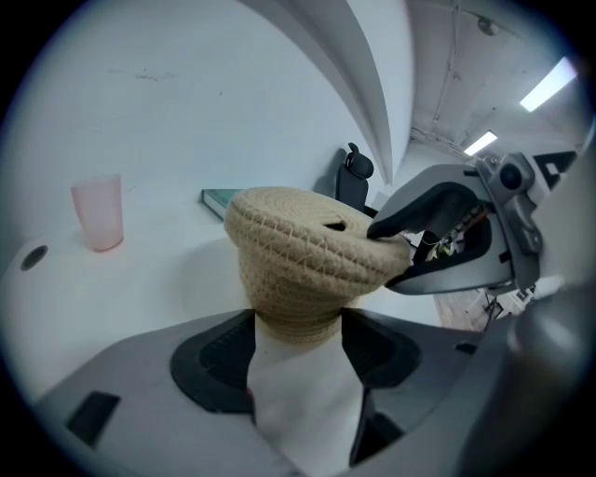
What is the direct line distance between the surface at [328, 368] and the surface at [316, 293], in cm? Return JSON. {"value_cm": 10.1}
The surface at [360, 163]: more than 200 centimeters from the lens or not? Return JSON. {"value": false}
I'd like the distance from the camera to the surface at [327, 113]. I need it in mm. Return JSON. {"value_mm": 519}
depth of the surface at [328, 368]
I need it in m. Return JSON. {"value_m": 0.103}
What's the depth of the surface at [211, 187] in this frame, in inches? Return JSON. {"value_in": 13.4}
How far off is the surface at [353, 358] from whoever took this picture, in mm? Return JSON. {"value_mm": 68}
